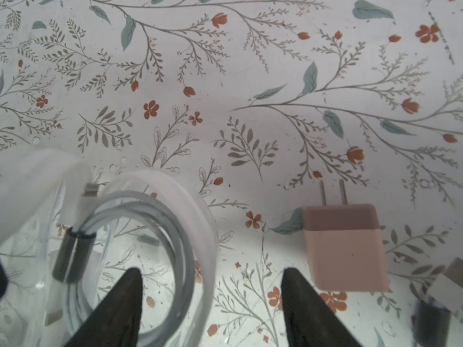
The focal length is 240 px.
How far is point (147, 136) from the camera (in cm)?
22.2
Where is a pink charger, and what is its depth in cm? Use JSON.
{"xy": [346, 255], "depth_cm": 14.6}
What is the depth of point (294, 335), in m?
0.084
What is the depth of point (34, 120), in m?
0.254
